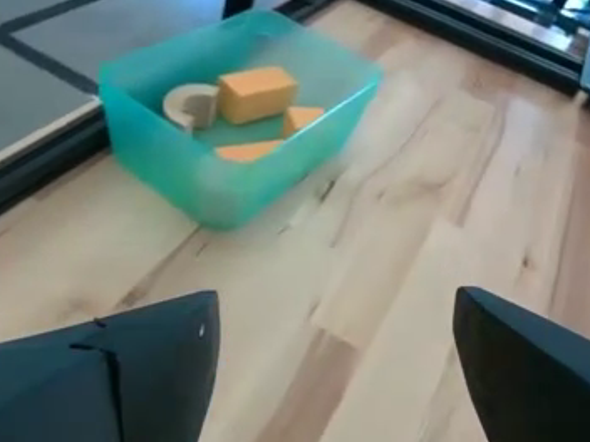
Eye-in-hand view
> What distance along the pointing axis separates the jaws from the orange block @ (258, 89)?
0.344 m
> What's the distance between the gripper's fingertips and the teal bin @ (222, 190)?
0.221 m
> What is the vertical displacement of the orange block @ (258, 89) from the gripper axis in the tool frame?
0.006 m up
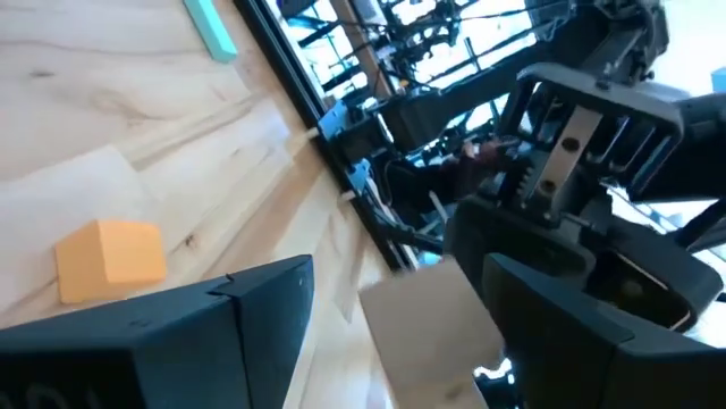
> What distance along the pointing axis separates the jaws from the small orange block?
0.045 m
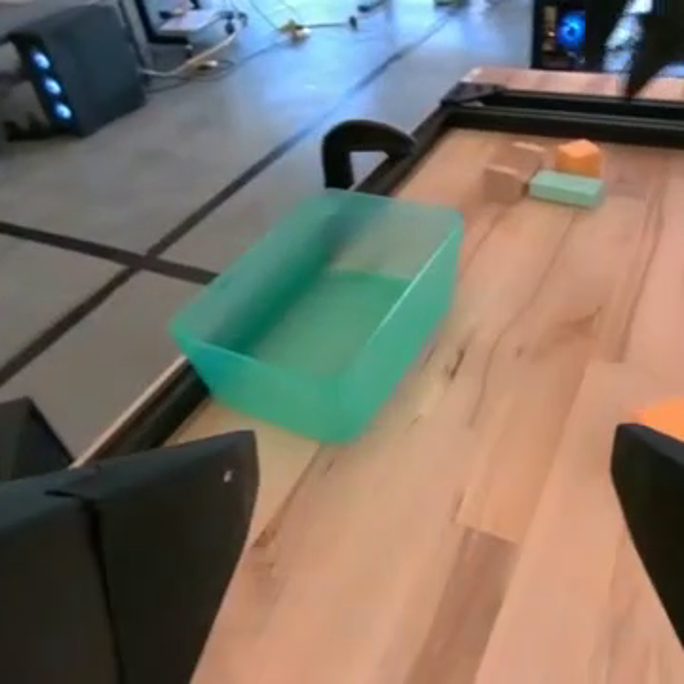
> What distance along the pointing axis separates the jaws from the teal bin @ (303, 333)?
0.335 m
